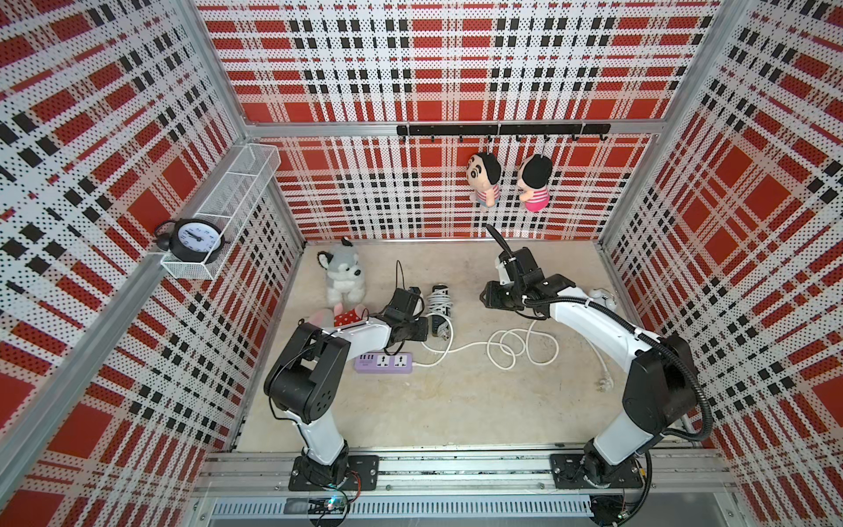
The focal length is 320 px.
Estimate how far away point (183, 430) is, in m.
0.71
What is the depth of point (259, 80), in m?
0.83
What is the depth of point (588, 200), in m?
1.14
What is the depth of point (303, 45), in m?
0.77
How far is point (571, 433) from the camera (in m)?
0.81
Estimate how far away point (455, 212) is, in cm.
120.4
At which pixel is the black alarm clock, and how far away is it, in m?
(201, 240), 0.654 m
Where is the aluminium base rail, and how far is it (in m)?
(417, 487), 0.741 m
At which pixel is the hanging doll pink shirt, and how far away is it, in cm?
(533, 187), 98.5 cm
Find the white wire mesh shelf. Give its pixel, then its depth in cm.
(244, 174), 80.2 cm
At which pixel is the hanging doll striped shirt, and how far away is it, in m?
(483, 170), 0.929 m
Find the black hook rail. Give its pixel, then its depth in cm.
(547, 129), 90.9 cm
